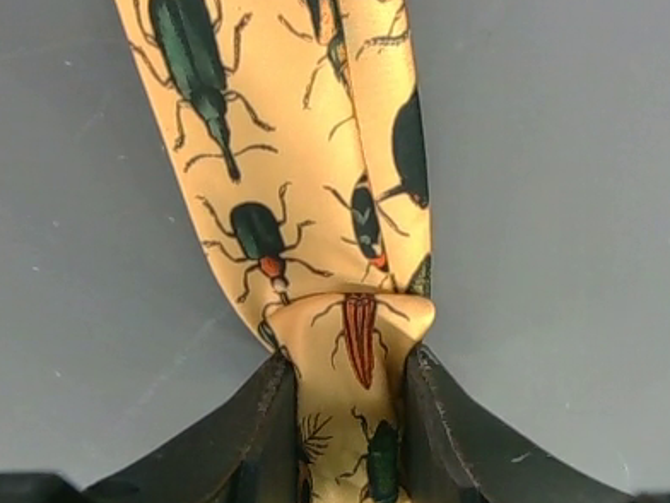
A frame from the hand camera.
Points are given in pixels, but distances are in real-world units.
Query: Judging from the image, how far is the point at (195, 214) from the point at (631, 346)? A rough figure will do.
Result: approximately 10 centimetres
Query: Let me know the depth of the point at (344, 402). A rough figure will do.
Result: approximately 14 centimetres
Query: between the point at (571, 255) and the point at (286, 421) which is further from camera
Result: the point at (571, 255)
Query: What distance is the point at (195, 214) from the camera at? A rough figure will do.
Result: approximately 13 centimetres
Query: Less than 30 centimetres between the lens and the point at (631, 346)? Write 1 for yes and 0 for no.
Result: 1
Query: How far does the camera sit from the point at (411, 416)? A rough figure will do.
Result: approximately 12 centimetres
Query: Say the depth of the point at (93, 438). A rough figure will do.
Result: approximately 16 centimetres
